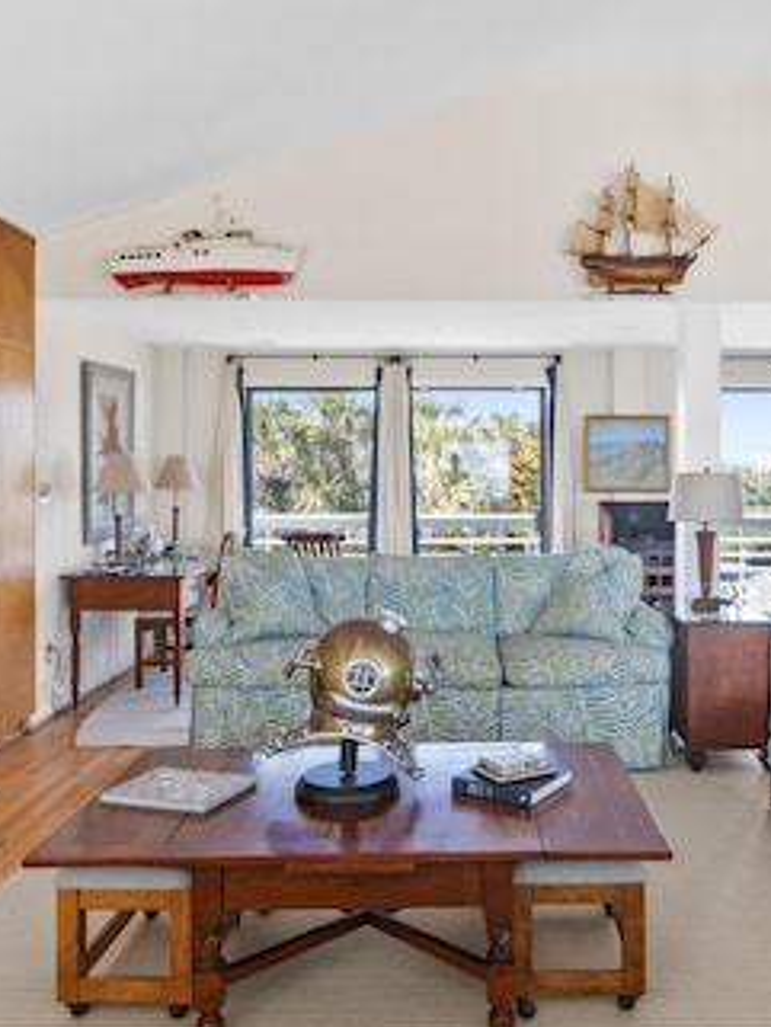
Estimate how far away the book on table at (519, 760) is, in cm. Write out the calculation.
Edges: (471, 767), (556, 764)
Physical size ≈ 23.3 cm
Size in pixels = √((556 − 471)² + (767 − 764)²) = 85 px
Focal length ≈ 1050 px
Depth = focal length × physical size / size in pixels = 1050 × 23.3 / 85 = 287.8 cm
